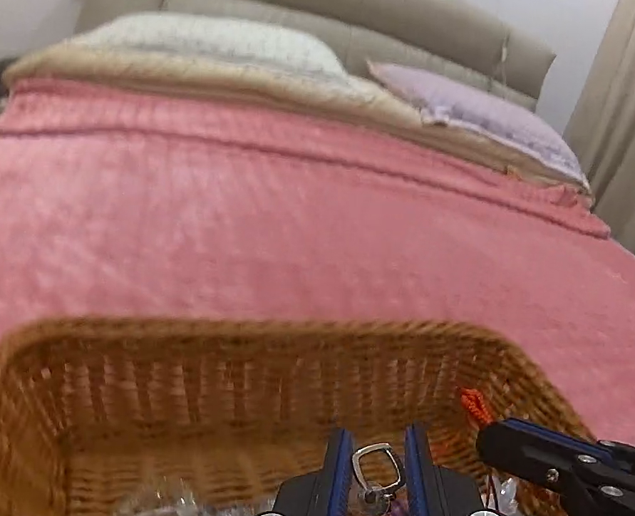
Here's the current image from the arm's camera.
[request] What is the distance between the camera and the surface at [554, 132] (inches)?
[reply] 52 in
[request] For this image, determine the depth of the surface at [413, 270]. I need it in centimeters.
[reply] 47 cm
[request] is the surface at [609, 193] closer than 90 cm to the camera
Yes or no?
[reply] no
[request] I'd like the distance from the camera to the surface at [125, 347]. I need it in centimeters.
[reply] 18 cm
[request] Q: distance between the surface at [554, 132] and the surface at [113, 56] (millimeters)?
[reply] 1334 mm
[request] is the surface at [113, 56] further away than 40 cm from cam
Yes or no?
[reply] yes
